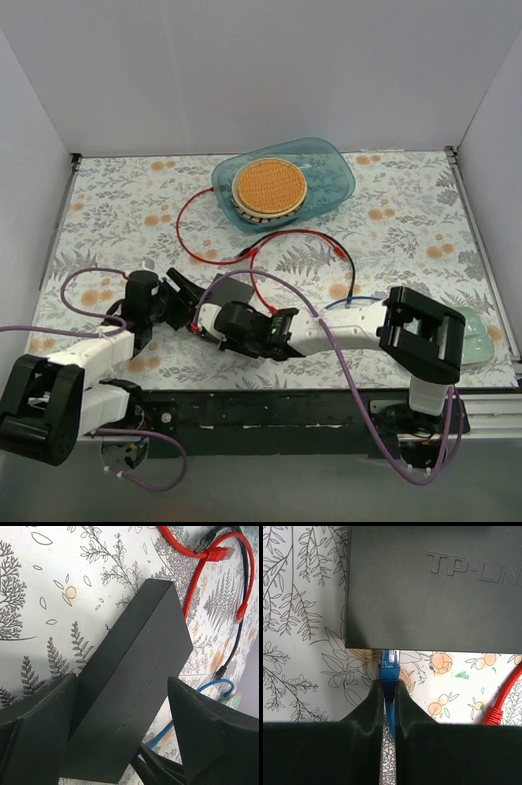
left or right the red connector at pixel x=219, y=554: right
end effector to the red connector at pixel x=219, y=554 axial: 5.7 inches
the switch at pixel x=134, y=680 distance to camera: 6.6 inches
